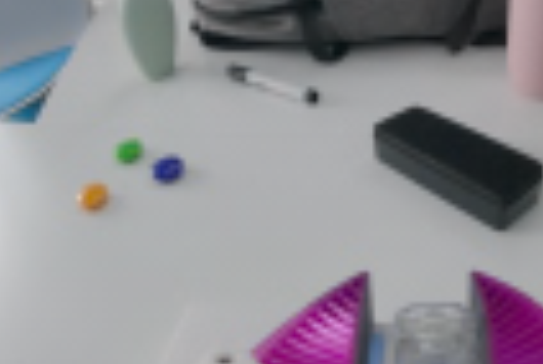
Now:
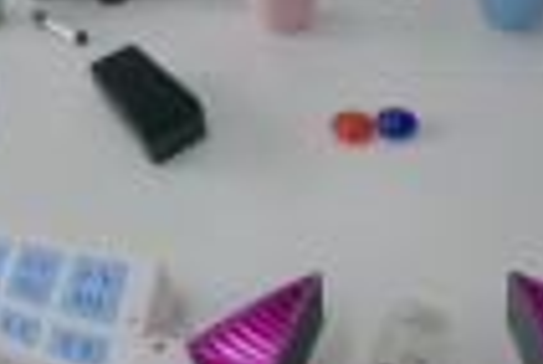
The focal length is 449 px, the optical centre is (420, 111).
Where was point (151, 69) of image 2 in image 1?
[458, 131]
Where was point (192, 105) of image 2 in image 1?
[534, 167]
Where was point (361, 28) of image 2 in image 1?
out of view
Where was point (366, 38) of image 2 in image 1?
out of view
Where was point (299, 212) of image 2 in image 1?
out of view
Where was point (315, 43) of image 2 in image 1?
out of view
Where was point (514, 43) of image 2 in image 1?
out of view
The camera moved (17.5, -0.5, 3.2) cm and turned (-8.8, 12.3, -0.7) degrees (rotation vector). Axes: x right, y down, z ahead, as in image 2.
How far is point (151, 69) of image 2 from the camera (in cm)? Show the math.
Same point in image 1: (458, 131)
Lens distortion: too large to triangulate
Depth by eye ≈ 31.3 cm
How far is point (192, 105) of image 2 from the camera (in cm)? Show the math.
Same point in image 1: (534, 167)
Lens distortion: too large to triangulate
Depth by eye ≈ 28.9 cm
